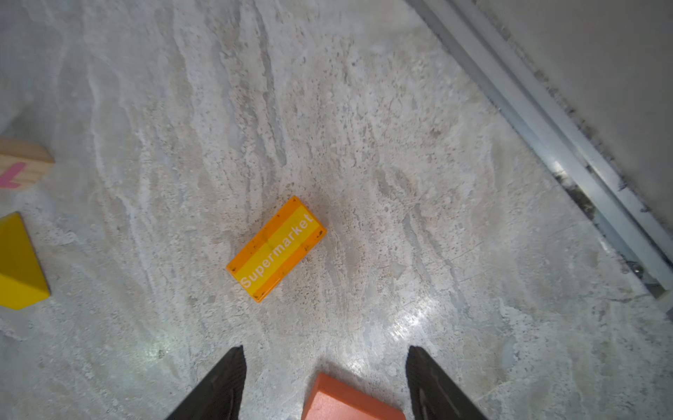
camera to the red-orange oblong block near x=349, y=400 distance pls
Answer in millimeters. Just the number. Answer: 142
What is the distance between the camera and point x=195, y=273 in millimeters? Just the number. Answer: 157
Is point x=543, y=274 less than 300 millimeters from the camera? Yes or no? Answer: yes
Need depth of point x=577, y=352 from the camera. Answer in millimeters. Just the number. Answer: 146
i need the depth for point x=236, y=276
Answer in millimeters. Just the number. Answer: 141
